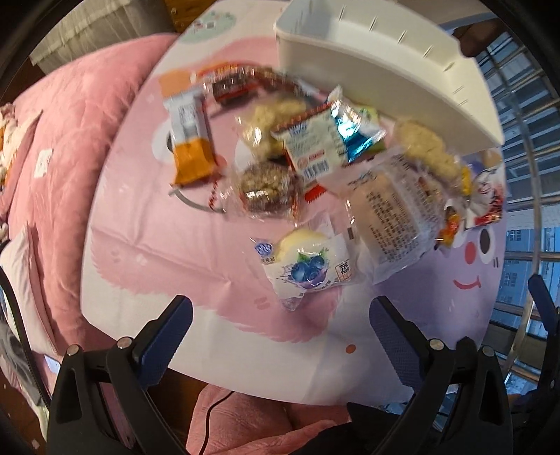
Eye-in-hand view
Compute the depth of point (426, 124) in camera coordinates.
7.8 inches
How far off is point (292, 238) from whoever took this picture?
7.3 inches
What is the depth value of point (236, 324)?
8.3 inches
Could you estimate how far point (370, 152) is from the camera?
8.4 inches
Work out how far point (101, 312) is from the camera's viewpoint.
7.8 inches
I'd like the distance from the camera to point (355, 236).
8.6 inches
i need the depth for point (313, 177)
8.1 inches
